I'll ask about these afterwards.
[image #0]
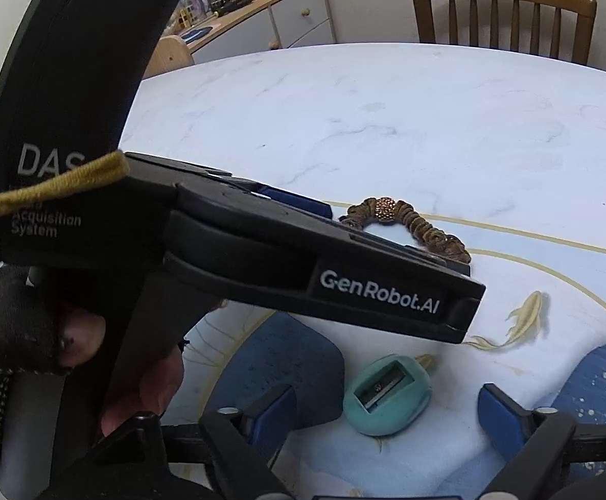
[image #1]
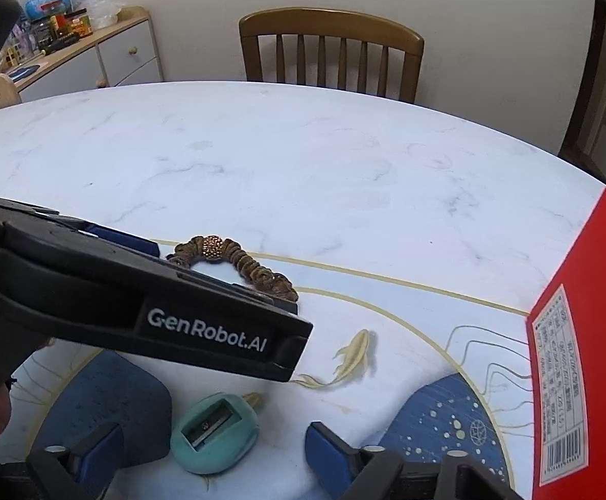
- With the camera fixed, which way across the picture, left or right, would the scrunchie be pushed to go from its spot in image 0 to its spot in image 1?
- Left.
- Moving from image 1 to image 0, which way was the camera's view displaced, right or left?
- Left.
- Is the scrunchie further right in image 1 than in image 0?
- No.
